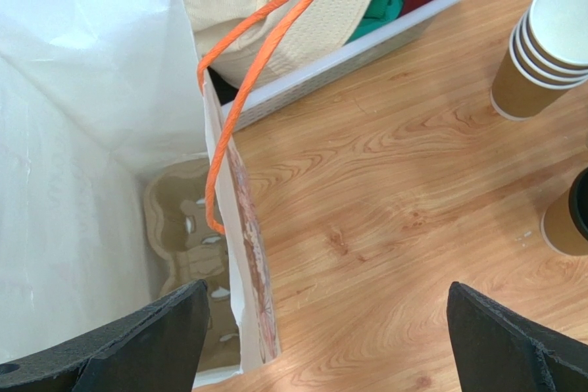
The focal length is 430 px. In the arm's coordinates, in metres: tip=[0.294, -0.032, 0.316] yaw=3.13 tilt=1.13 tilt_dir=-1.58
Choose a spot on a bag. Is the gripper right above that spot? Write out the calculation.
Bag: at (81, 112)
Going straight down, the gripper lands at: (331, 332)
Gap right in the image ≈ -0.185 m
Gap up in the image ≈ 0.150 m
Image right, in the arm's axes = (cos(yaw), sin(yaw)) = (cos(3.13), sin(3.13)) = (-1.000, 0.012)
Image up, in the arm's axes = (-sin(yaw), cos(yaw)) = (-0.012, -1.000)
Move = gap right × image right + gap up × image up = -0.185 × (-1.000, 0.012) + 0.150 × (-0.012, -1.000) = (0.183, -0.152) m
Goal = tip + move = (0.294, -0.032) + (0.183, -0.152) = (0.477, -0.184) m
Distance to move = √(0.183² + (-0.152)²) = 0.238 m
Lined up (within 0.02 m)? 0.238 ≥ 0.02, so no
